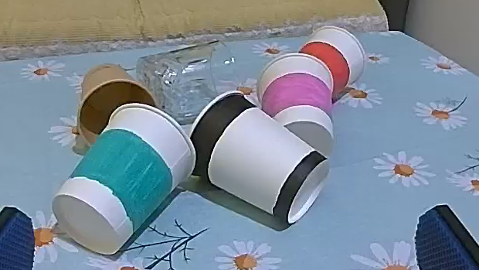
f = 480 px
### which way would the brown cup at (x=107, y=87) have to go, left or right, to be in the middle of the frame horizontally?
Right.

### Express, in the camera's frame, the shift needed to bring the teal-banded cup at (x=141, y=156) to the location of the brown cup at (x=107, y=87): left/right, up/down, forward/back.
4.8 cm to the left, 4.4 cm up, 10.1 cm forward.

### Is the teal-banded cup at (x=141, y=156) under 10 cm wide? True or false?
True.

